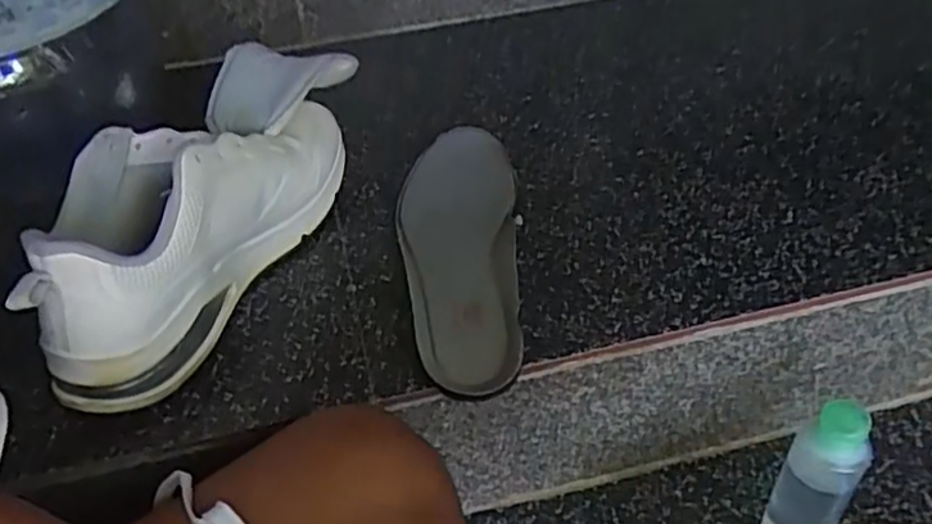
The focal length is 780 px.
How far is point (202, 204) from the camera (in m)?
0.49
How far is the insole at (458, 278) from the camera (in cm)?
56.2
